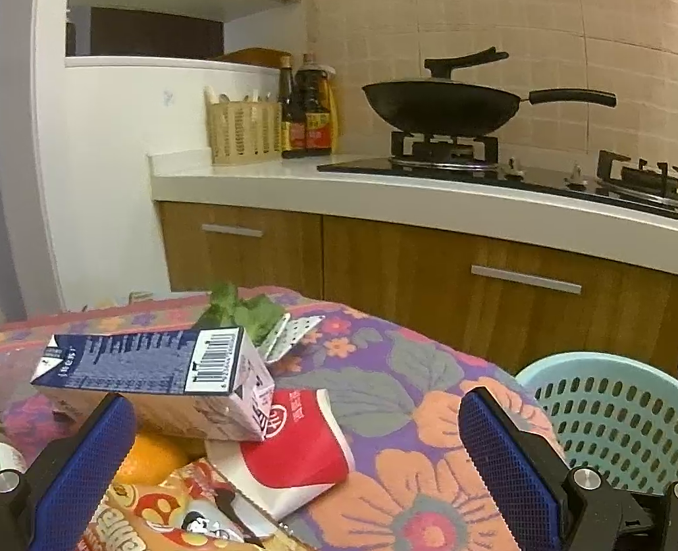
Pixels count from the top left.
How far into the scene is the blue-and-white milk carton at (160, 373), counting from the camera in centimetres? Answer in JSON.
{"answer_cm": 17.1}
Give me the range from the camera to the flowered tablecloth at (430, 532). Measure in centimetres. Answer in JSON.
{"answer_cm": 16.8}
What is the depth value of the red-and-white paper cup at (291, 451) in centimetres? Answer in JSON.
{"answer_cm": 18.4}
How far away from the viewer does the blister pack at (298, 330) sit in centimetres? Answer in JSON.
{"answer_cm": 30.7}
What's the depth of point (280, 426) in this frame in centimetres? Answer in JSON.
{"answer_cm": 19.9}
